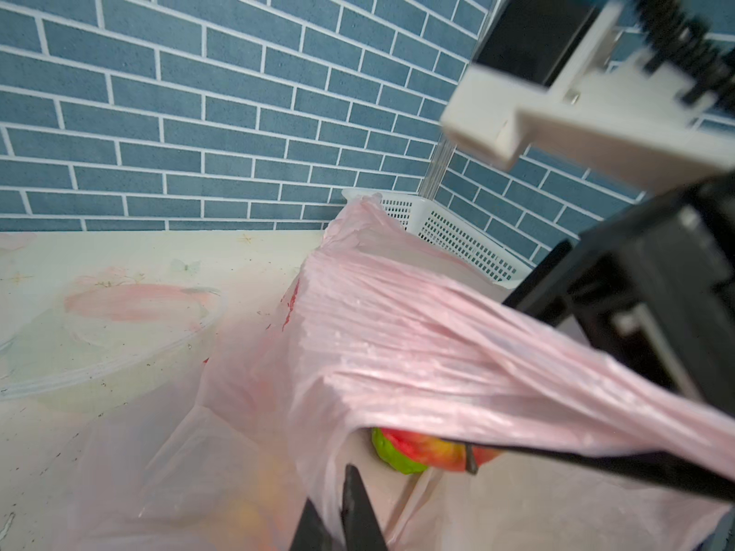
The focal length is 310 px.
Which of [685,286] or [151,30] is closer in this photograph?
[685,286]

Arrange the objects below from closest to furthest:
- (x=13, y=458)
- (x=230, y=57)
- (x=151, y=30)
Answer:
(x=13, y=458) < (x=151, y=30) < (x=230, y=57)

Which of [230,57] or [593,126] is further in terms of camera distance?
[230,57]

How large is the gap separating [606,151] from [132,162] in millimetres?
608

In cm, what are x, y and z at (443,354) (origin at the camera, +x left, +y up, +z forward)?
(-2.0, -2.0, 8.4)

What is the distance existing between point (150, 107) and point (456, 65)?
2.112ft

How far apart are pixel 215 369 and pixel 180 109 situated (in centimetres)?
40.3

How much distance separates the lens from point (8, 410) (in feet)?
0.765

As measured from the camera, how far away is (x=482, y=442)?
0.258ft

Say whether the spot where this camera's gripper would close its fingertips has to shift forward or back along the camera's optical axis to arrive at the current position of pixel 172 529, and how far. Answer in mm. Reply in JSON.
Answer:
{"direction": "forward", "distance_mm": 121}

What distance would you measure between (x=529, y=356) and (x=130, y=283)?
1.591ft

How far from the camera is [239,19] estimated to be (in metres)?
0.476

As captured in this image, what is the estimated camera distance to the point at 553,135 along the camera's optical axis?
0.101m

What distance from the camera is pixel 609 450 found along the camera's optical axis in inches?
2.78

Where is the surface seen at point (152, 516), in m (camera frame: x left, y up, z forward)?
(0.168, -0.176, 0.214)

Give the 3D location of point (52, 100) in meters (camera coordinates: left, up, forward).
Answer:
(0.431, 0.225, 0.395)

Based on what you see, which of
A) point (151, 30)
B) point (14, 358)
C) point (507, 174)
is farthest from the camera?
point (507, 174)

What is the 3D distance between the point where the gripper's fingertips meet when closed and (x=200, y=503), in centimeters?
22.4

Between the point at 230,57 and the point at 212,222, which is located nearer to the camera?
the point at 230,57

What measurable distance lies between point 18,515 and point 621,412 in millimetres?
353

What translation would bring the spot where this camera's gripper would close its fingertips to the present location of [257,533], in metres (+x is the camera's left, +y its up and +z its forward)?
(0.079, -0.138, 0.138)

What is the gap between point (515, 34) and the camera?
0.328ft

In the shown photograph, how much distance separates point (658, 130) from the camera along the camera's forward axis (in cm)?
8.9

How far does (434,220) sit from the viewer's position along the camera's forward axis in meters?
0.794

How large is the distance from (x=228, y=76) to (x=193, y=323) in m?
0.384

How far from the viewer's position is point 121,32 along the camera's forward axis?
0.406m

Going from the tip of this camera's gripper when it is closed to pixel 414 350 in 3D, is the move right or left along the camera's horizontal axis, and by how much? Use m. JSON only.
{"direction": "right", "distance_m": 0.022}
